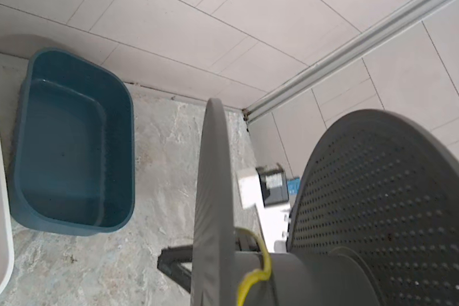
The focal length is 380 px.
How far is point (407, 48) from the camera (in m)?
0.798
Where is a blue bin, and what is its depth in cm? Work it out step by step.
Location: (72, 167)
Edges: (66, 234), (87, 62)
Size in the image = √((87 - 66)² + (234 - 62)²) = 173 px
Physical size ≈ 25.1 cm
Depth = focal length · physical size / size in the image = 380 · 25.1 / 173 = 55.1 cm
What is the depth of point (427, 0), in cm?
76.1
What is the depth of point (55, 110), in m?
0.579
